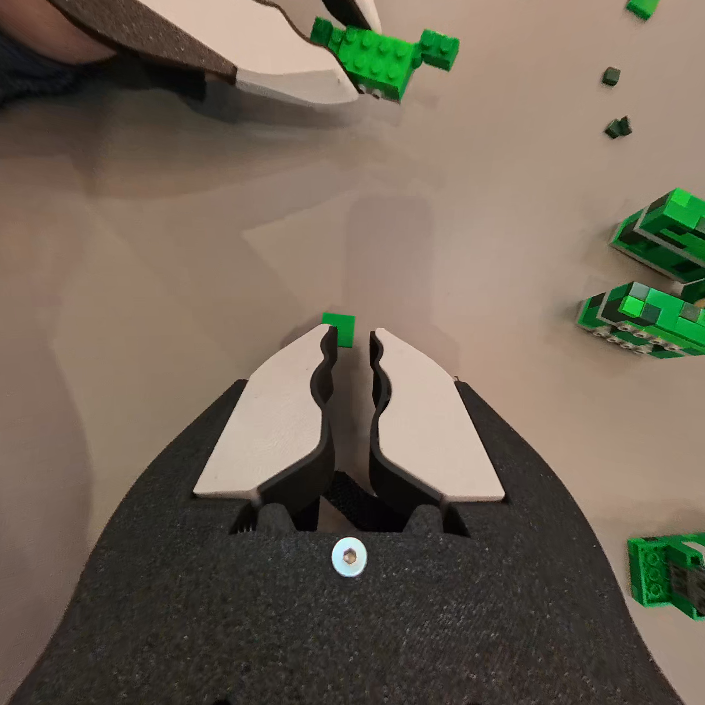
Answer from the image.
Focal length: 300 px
(1) Is the camera more than 13 centimetres away from point (412, 361)?
Solution: no
(2) Is the camera more than 10 centimetres away from point (254, 216)?
Solution: yes
(3) Is the camera more than 30 centimetres away from point (367, 408)?
Solution: no
(4) Is the camera more than 40 centimetres away from point (158, 96)?
Solution: no
(5) Is the camera more than 7 centimetres away from point (436, 250)?
Solution: yes
(6) Is the camera more than 10 centimetres away from point (454, 91)?
Solution: yes
